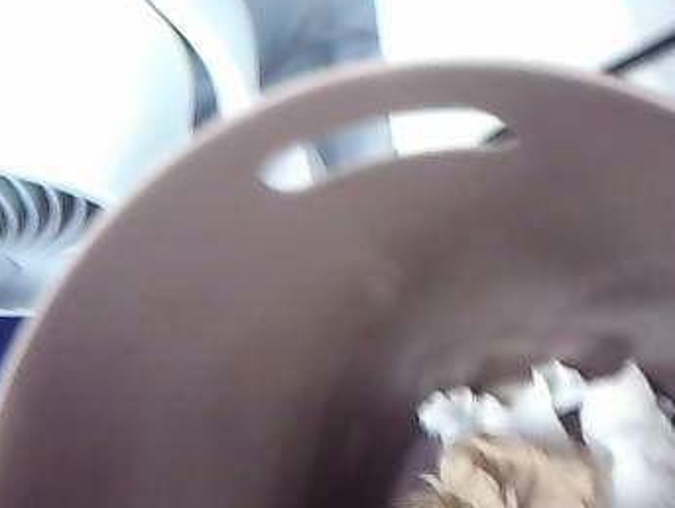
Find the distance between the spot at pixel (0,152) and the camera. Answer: 12.7 inches
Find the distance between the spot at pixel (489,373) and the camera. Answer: 14.5 inches
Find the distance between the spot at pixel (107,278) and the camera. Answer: 9.3 inches
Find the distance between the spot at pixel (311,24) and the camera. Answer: 22.2 inches
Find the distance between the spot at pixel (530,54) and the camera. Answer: 18.7 inches
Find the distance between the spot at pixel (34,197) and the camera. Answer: 13.8 inches
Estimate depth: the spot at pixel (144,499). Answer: 10.8 inches
